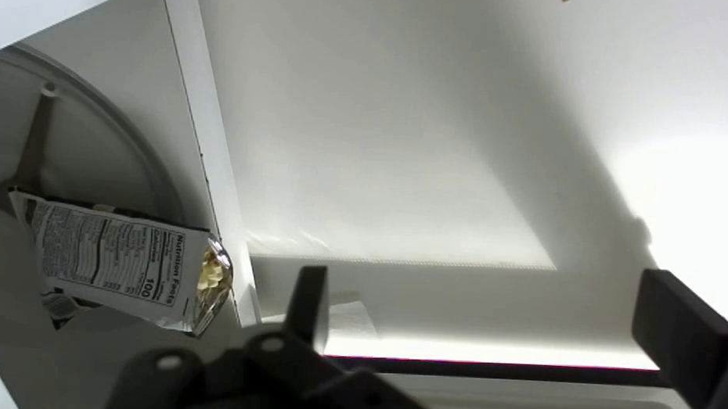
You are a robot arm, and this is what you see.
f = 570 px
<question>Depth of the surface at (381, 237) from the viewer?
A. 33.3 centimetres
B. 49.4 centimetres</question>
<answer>B. 49.4 centimetres</answer>
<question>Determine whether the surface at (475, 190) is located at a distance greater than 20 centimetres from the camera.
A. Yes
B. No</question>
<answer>A. Yes</answer>
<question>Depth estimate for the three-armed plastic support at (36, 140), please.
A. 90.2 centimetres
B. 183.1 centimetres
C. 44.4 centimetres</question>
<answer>C. 44.4 centimetres</answer>
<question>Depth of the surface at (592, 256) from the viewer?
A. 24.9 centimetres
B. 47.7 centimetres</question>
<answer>B. 47.7 centimetres</answer>
